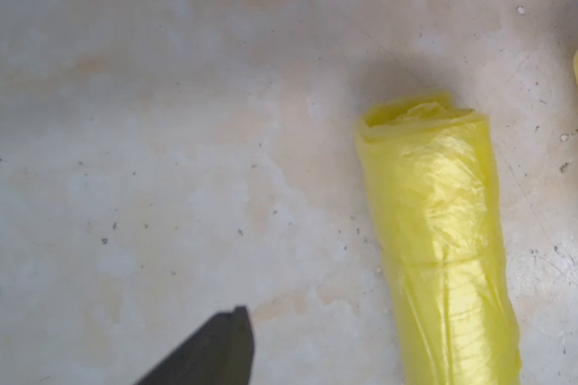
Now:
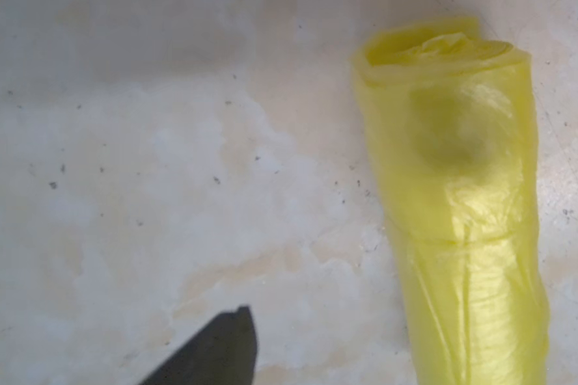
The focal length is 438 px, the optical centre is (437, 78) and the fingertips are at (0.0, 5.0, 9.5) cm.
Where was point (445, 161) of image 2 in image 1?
[425, 196]
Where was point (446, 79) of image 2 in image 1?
[424, 134]
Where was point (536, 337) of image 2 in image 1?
[508, 350]
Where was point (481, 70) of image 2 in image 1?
[450, 126]
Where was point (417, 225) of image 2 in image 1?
[406, 252]
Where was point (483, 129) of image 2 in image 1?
[453, 171]
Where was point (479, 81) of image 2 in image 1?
[448, 134]
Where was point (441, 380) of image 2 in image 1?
out of view
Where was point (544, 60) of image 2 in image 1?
[504, 123]
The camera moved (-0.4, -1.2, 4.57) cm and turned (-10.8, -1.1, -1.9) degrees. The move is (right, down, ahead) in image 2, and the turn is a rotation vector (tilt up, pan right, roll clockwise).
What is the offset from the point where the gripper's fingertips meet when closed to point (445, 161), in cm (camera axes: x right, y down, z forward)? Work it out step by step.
In image 1: (425, 196)
Lens distortion: small
Without the rotation = (425, 196) rotated by (10.8, 1.1, 1.9) degrees = (431, 110)
Shift in y = 110 - 161 = -51 px
Pixels from centre = 110 - 78 = 32 px
Depth = (focal length * move down - pixels from centre * move ahead) / shift = (438 * (-1.2) - 32 * 4.57) / (-51) = (-525.6 - 146.24) / (-51) = -671.84 / (-51) = 13.2 cm
Right of the camera ≈ 0.2 cm
Down from the camera ≈ 2.3 cm
Offset = (right, down, depth) - fingertips = (0.2, 2.3, 13.2) - (0.0, 5.0, 9.5) = (0.2, -2.7, 3.7) cm
Between the fingers? no
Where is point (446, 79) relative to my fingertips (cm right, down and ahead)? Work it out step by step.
In image 1: (424, 134)
Lens distortion: small, but non-square pixels can throw off triangulation
Depth ≈ 12.2 cm
Right of the camera = (x - centre x) * depth / focal length = (446 - 437) * 12.2 / 438 = 0.3 cm
Down from the camera = (y - centre y) * depth / focal length = (79 - 78) * 12.2 / 438 = 0.0 cm
Offset = (right, down, depth) - fingertips = (0.3, 0.0, 12.2) - (0.0, 5.0, 9.5) = (0.3, -5.0, 2.7) cm
Between the fingers? no
